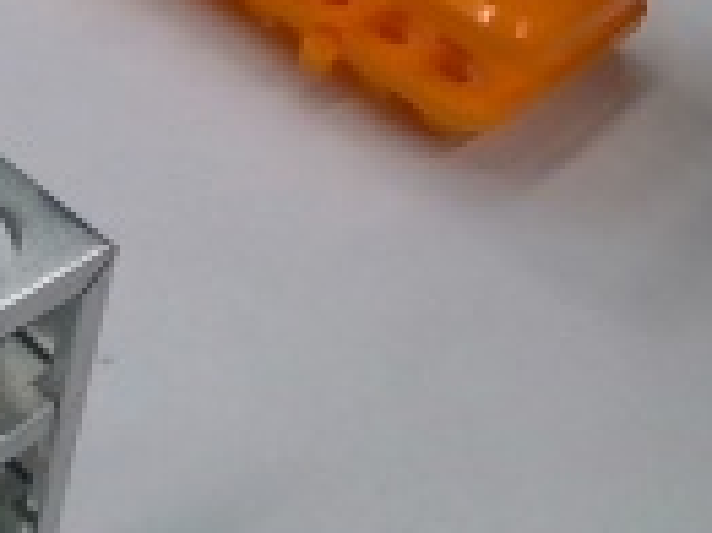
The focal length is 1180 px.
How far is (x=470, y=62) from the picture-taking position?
1.123ft

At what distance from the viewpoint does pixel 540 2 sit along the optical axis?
1.060ft

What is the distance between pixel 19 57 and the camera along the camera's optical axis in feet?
1.049

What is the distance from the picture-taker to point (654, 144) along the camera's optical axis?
382 millimetres

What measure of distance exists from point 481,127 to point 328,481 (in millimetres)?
128

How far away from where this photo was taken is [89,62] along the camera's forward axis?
326 millimetres

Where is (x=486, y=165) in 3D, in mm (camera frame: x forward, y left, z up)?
(345, -37, 30)

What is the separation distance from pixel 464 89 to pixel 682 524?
0.131 meters

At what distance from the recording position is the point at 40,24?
1.091 feet

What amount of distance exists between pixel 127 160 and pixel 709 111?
0.679 feet

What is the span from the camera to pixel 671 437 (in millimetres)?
283

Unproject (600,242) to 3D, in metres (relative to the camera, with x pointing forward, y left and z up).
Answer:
(0.333, -0.066, 0.007)

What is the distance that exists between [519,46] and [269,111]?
0.072 m

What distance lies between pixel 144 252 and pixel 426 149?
0.101m

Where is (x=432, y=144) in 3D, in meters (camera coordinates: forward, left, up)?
(0.345, -0.021, 0.036)

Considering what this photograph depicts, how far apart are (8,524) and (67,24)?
0.598ft

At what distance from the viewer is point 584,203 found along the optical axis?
1.130ft

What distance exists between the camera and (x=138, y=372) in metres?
0.249
